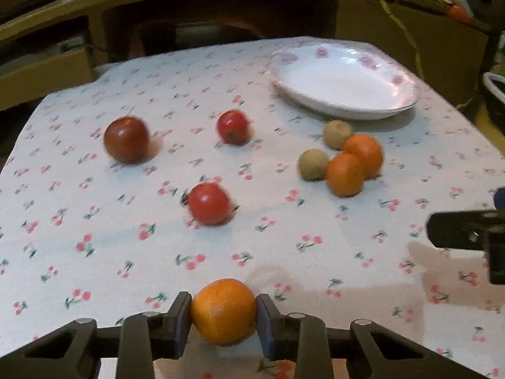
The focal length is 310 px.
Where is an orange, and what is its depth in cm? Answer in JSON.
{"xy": [224, 310], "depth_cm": 13.6}
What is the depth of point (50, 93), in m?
0.379
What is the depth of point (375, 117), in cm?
25.1
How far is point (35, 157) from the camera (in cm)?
27.3
